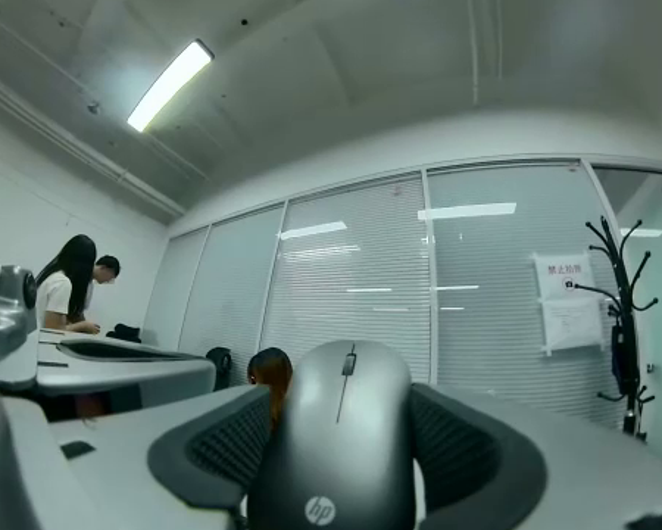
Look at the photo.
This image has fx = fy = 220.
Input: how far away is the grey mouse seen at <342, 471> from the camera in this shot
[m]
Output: 0.056 m
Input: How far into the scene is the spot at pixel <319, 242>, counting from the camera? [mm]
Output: 1421 mm
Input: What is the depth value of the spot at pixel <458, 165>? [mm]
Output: 1144 mm
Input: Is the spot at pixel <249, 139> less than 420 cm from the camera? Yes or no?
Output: yes
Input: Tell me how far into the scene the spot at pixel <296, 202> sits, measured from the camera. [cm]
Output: 166.6 cm
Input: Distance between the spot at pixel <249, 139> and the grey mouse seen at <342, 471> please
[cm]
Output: 297.6 cm
